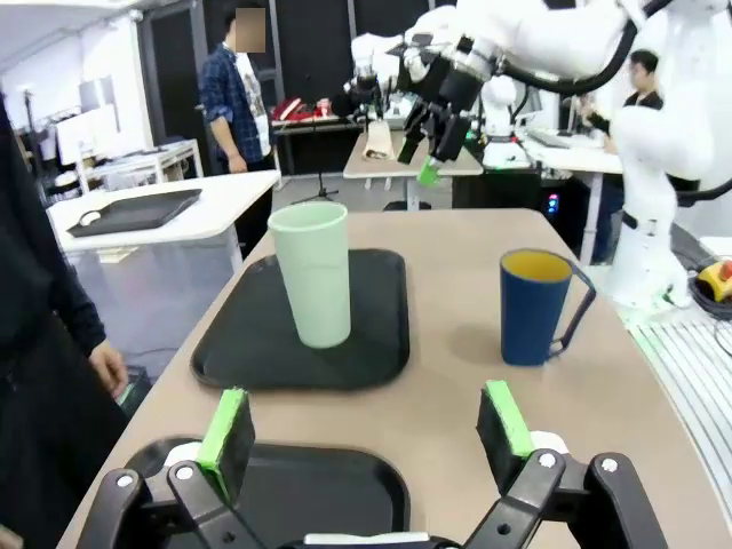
[request] Which way would a fan aimed from the tall pale mint-green cup at the dark blue mug push the air, right or left as seen by the camera?
[reply] right
[request] From the viewpoint of someone looking back toward the camera, is the dark blue mug left of the tall pale mint-green cup?
[reply] yes
